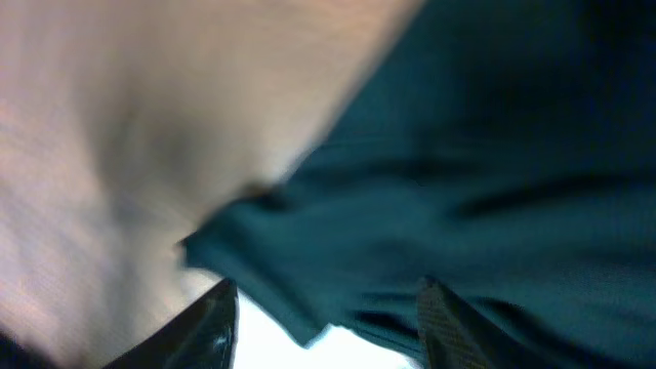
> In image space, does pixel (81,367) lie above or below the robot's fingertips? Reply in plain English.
Pixel (81,367) appears below the robot's fingertips in the photo.
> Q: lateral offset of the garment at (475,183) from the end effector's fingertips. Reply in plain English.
It's 3.5 inches to the right.
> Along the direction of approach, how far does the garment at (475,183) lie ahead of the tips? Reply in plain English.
Roughly 4.2 inches.
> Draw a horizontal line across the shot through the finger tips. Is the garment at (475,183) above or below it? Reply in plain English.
In the shot, the garment at (475,183) is above the finger tips.
